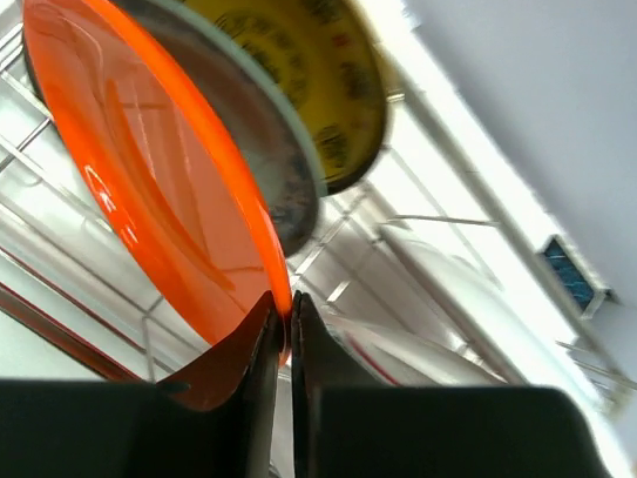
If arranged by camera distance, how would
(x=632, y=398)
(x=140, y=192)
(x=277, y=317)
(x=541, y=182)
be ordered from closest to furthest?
(x=277, y=317) → (x=140, y=192) → (x=632, y=398) → (x=541, y=182)

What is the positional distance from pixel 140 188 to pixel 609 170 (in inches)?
14.47

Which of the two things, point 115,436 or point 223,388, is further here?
point 223,388

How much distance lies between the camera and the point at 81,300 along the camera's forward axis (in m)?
0.290

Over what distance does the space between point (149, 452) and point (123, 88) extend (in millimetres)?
156

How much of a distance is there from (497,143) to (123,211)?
13.58 inches

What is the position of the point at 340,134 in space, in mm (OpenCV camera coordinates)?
(11, -52, 230)

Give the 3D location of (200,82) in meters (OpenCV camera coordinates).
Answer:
(-0.047, -0.062, 0.183)

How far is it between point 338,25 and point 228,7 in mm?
55

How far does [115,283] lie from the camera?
292 millimetres

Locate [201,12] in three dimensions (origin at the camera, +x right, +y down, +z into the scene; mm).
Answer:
(-54, -104, 211)

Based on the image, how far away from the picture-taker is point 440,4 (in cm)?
35.1

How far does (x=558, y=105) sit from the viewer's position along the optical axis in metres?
0.359

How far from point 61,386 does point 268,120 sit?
15.5 centimetres

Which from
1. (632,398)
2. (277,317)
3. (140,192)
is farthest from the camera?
(632,398)

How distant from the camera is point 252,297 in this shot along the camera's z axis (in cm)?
17.2

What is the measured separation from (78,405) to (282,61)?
0.205 meters

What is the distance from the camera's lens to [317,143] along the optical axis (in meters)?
0.244

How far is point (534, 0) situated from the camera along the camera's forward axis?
30.0cm

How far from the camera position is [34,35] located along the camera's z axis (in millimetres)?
160

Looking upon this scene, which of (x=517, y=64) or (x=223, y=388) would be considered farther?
(x=517, y=64)

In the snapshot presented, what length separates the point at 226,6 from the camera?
0.667 feet

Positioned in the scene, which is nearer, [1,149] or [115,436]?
[115,436]
